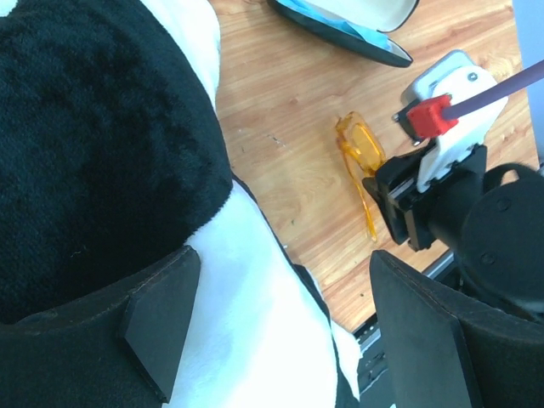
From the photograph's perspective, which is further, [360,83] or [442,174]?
[360,83]

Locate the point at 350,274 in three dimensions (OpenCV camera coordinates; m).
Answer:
(0.088, 0.079, 0.408)

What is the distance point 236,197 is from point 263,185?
0.549ft

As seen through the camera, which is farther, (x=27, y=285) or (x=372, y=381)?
(x=372, y=381)

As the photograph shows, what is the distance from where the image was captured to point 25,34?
0.15 m

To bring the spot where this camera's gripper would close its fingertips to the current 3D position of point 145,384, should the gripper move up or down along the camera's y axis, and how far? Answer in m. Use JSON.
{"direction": "down", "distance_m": 0.027}

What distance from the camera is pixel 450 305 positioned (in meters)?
0.09

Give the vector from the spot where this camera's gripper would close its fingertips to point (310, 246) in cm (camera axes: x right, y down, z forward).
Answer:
(3.5, 2.4, 22.9)

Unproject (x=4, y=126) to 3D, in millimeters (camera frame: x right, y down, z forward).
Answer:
(-92, -27, 129)

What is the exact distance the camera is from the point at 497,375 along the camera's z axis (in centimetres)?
5.9

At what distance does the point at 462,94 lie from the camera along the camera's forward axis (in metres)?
0.21

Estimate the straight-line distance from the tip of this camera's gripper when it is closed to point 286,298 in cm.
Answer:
6.0

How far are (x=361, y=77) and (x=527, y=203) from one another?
0.26 m

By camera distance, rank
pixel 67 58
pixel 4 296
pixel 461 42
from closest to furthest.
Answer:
pixel 4 296 < pixel 67 58 < pixel 461 42

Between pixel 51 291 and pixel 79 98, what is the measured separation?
7.2 cm

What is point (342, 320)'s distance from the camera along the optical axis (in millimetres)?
406

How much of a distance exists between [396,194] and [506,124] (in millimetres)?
394

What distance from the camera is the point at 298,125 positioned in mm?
360

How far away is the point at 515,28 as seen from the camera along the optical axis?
0.52 m

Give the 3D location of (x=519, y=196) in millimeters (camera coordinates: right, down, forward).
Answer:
(119, -3, 170)

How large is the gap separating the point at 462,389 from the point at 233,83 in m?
0.30

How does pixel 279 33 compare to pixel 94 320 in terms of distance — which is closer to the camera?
pixel 94 320

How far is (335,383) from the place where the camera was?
0.23 metres

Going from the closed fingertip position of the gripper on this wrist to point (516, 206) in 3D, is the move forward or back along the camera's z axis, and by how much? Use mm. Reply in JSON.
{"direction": "forward", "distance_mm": 21}

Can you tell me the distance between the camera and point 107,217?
0.437 ft

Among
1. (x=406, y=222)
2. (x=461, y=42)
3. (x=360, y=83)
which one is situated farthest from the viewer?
(x=461, y=42)

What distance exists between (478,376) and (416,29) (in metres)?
0.45
